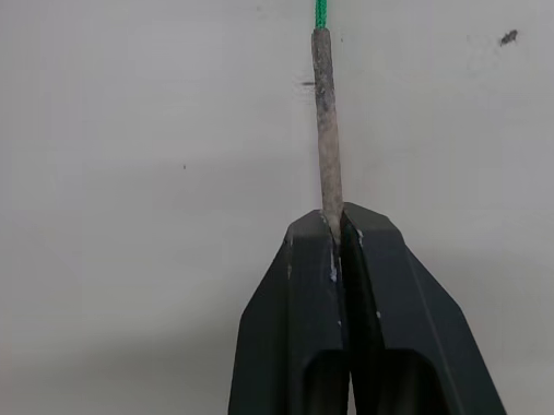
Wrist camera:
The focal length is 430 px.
The camera is separated from the surface at 256,35 by 0.122 m.
Of the surface at 338,287 and the surface at 440,63, the shallower in depth is the surface at 338,287.
From the viewpoint of this photo, the surface at 298,214 is 0.106 m away.
